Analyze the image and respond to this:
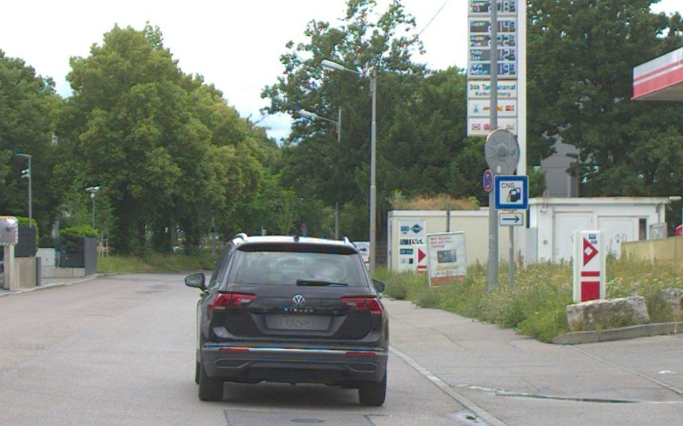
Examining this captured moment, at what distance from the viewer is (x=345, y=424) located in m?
20.2

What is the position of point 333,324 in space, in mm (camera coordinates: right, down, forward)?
(-74, 1015, 21715)

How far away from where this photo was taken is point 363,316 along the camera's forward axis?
21.5 metres

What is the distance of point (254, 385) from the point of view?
21.5m

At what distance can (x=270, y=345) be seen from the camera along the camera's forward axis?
21.6 metres

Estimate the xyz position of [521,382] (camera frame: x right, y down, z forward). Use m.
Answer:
(1.99, 1.86, 26.08)

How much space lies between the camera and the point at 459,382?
2623 centimetres

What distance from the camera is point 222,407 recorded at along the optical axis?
21.5 metres

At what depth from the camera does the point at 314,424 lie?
20.0 meters

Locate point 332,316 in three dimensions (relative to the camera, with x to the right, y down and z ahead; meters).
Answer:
(-0.08, 0.94, 21.60)

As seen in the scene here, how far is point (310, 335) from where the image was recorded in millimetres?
21474

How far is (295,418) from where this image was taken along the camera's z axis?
803 inches
